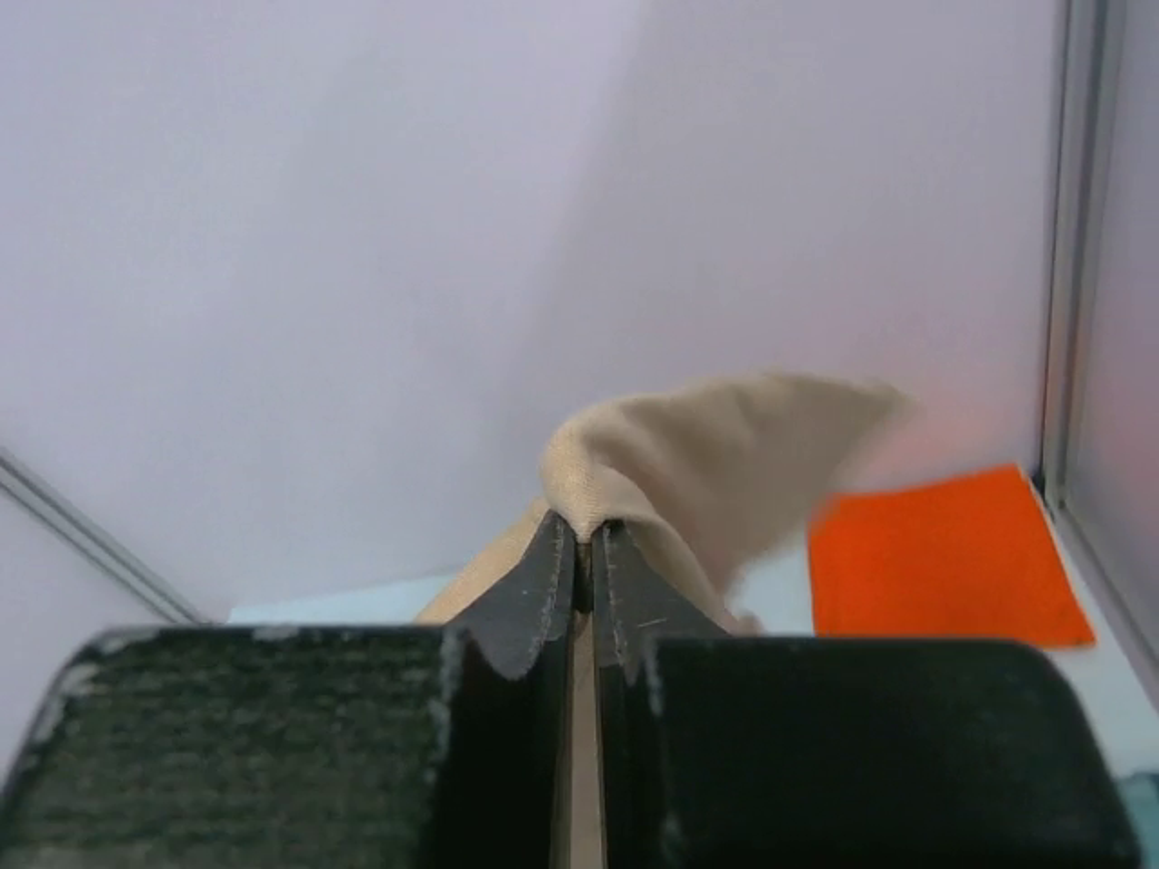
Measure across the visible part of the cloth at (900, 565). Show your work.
Real size ~ 23.9 cm
Edges: (812, 571), (1056, 555)
Size in the image = sqrt((1056 - 812)**2 + (571 - 555)**2) = 245 px
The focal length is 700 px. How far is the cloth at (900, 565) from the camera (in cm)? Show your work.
Distance from the camera = focal length * real size / size in the image = 700 * 23.9 / 245 = 68.3 cm
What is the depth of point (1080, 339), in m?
0.626
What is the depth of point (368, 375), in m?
0.752
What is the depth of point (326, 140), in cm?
58.8
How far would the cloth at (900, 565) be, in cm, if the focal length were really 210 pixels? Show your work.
Distance from the camera = focal length * real size / size in the image = 210 * 23.9 / 245 = 20.5 cm
